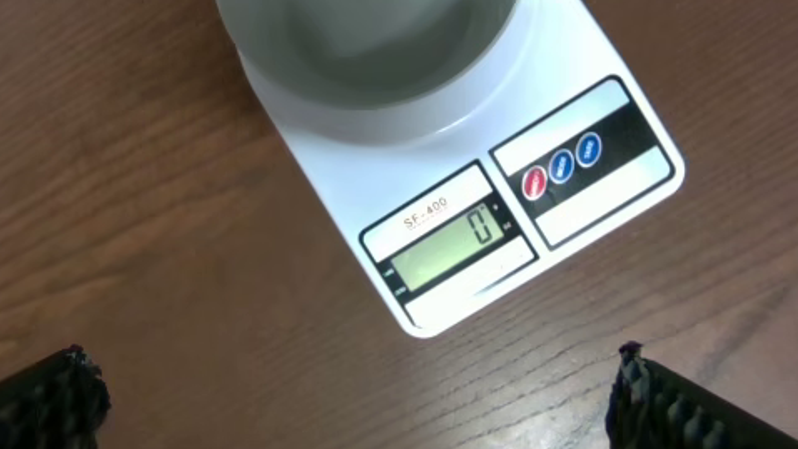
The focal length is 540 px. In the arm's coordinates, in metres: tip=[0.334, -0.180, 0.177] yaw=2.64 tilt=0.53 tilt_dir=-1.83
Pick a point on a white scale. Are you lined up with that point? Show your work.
White scale: at (464, 206)
Going straight down, the gripper lands at: (403, 290)
Gap right in the image ≈ 0.028 m
Gap up in the image ≈ 0.040 m
Image right, in the arm's axes = (cos(yaw), sin(yaw)) = (cos(2.64), sin(2.64)) = (-0.877, 0.481)
Image up, in the arm's axes = (-sin(yaw), cos(yaw)) = (-0.481, -0.877)
Move = gap right × image right + gap up × image up = 0.028 × (-0.877, 0.481) + 0.040 × (-0.481, -0.877) = (-0.044, -0.022) m
Goal = tip + move = (0.334, -0.180) + (-0.044, -0.022) = (0.290, -0.202) m
Distance to move = √((-0.044)² + (-0.022)²) = 0.049 m
Lined up (within 0.02 m)? 0.049 ≥ 0.02, so no
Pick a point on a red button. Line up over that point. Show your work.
Red button: at (535, 181)
Going straight down, the gripper lands at: (403, 290)
Gap right in the image ≈ 0.060 m
Gap up in the image ≈ 0.052 m
Image right, in the arm's axes = (cos(yaw), sin(yaw)) = (cos(2.64), sin(2.64)) = (-0.877, 0.481)
Image up, in the arm's axes = (-sin(yaw), cos(yaw)) = (-0.481, -0.877)
Move = gap right × image right + gap up × image up = 0.060 × (-0.877, 0.481) + 0.052 × (-0.481, -0.877) = (-0.078, -0.017) m
Goal = tip + move = (0.334, -0.180) + (-0.078, -0.017) = (0.256, -0.197) m
Distance to move = √((-0.078)² + (-0.017)²) = 0.080 m
Lined up already (within 0.02 m)? 0.080 ≥ 0.02, so no
